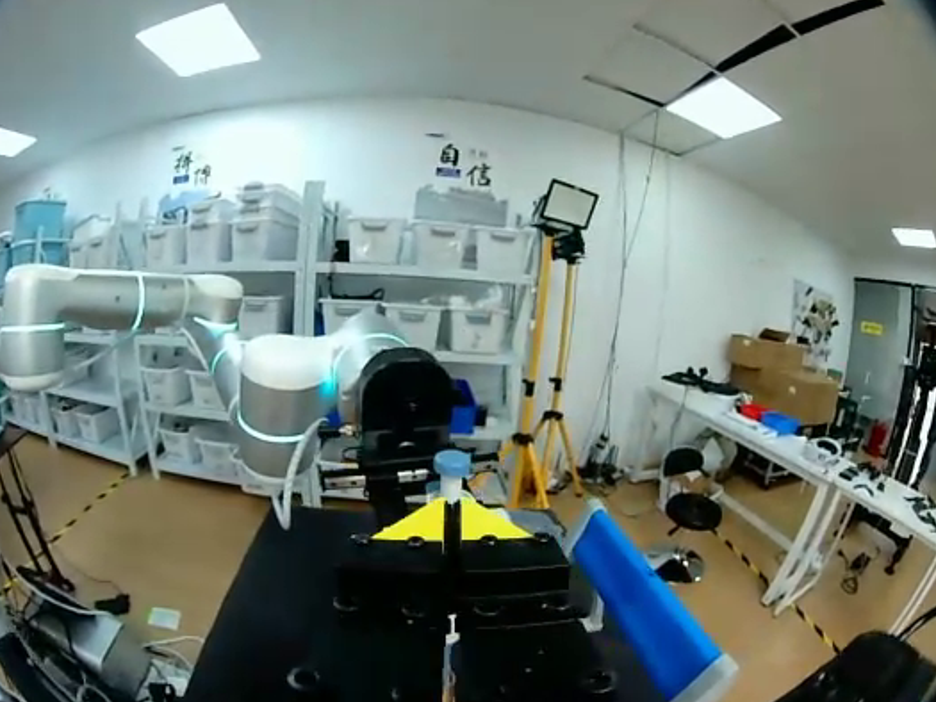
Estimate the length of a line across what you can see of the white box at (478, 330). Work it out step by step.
Real size ≈ 27.5 cm
Endpoints: (450, 328), (505, 333)
Apparent size = sqrt((505 - 450)^2 + (333 - 328)^2) = 55 px
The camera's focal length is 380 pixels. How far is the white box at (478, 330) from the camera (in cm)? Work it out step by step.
Distance from the camera = focal length * real size / apparent size = 380 * 27.5 / 55 = 190.0 cm
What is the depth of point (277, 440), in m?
0.372
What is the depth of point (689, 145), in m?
2.136
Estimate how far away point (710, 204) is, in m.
2.482
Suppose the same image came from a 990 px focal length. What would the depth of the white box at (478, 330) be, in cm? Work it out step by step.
Distance from the camera = focal length * real size / apparent size = 990 * 27.5 / 55 = 495.0 cm
